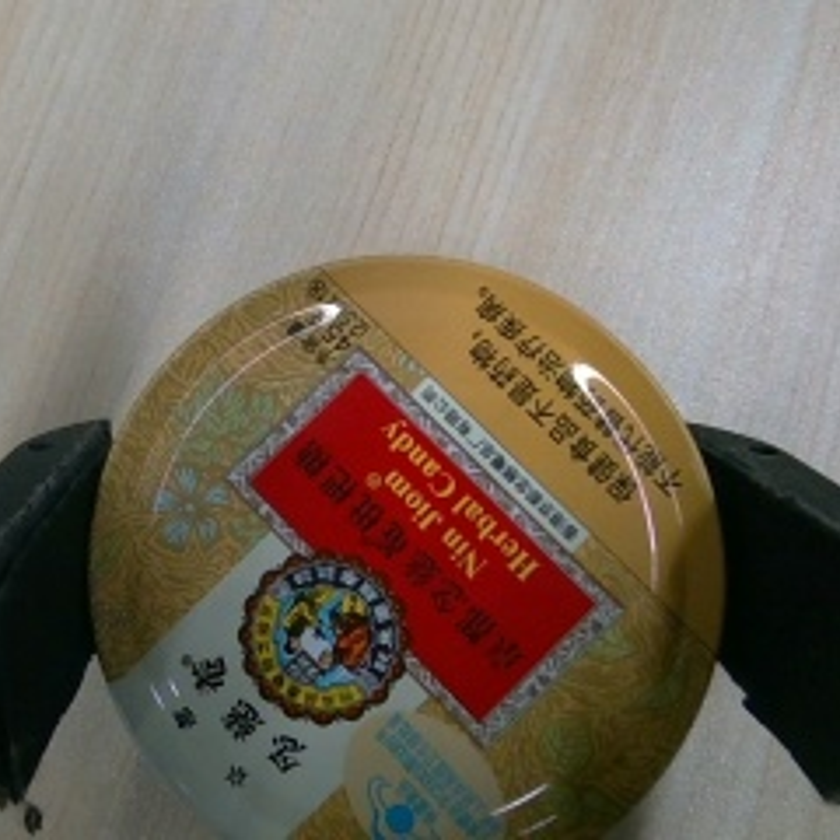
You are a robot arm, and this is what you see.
the red label real width: 1.4 centimetres
approx. length of the red label: 3.7 centimetres
est. distance the round candy tin at (407, 568) to the red label at (362, 481): 1.1 centimetres
